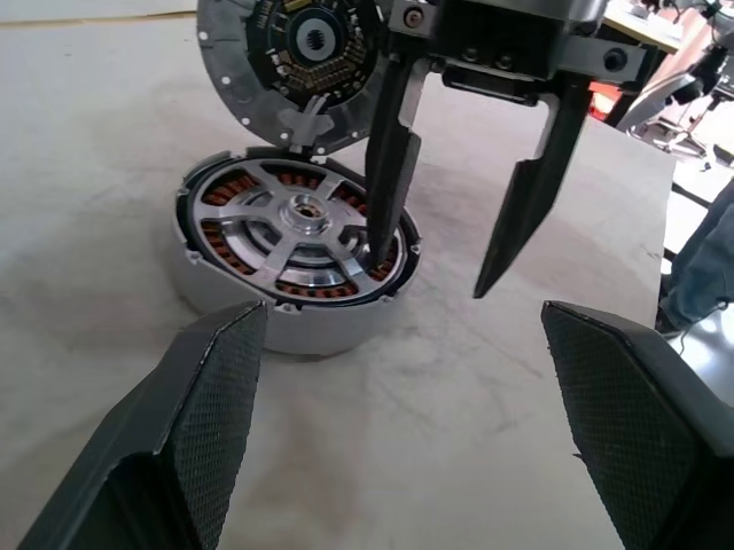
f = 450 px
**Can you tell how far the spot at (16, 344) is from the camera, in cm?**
about 12.7 cm

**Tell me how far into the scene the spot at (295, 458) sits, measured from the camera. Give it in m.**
about 0.130 m

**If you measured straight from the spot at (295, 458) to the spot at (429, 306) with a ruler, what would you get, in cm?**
about 9.1 cm

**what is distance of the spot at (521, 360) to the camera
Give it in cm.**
about 19.0 cm

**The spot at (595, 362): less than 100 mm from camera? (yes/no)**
yes

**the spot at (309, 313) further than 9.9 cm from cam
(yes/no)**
yes

